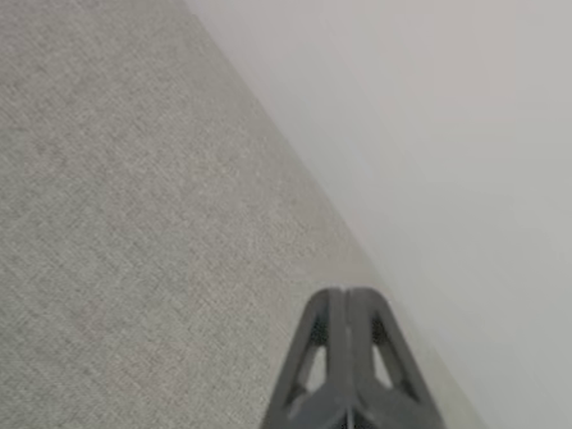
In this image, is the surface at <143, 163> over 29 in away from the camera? No.
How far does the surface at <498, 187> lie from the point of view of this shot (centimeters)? 63.9 cm.
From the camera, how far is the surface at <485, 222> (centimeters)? 66.5 cm.
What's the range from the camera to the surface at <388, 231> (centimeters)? 69.5 cm.
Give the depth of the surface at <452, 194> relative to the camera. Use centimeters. 65.7 cm.
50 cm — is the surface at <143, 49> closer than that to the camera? Yes.
